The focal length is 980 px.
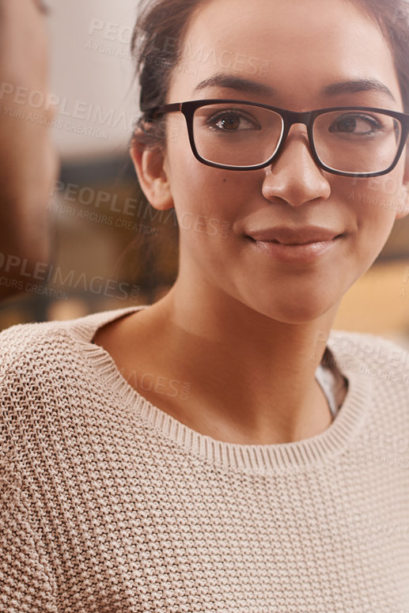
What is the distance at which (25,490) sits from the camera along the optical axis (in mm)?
672

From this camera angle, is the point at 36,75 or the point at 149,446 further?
the point at 149,446

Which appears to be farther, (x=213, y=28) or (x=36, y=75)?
(x=213, y=28)

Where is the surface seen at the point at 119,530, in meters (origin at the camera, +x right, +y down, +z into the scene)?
(-0.06, 0.16, 0.69)

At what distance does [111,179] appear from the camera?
1.15 metres

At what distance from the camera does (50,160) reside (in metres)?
0.48

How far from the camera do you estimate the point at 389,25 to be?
0.79 metres

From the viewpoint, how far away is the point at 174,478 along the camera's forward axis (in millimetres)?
724

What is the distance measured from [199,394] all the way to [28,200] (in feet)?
1.21

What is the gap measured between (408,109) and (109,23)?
0.43 m

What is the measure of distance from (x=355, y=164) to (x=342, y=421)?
0.23 m

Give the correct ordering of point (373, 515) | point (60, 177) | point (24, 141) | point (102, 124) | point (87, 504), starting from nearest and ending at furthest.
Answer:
point (24, 141)
point (87, 504)
point (373, 515)
point (102, 124)
point (60, 177)

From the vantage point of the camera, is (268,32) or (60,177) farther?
(60,177)

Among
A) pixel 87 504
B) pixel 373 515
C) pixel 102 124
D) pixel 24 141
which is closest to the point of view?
pixel 24 141

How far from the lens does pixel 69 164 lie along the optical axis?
2112mm

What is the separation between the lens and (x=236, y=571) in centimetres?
71

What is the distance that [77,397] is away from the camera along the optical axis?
72 centimetres

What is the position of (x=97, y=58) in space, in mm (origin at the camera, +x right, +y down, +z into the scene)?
(-120, -274, 1146)

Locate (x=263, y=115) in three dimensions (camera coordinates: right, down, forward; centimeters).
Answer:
(4, -14, 72)

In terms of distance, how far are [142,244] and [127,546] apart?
332 mm

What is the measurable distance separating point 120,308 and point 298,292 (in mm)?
205

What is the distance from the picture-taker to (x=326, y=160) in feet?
2.39

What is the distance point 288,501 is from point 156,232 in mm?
270
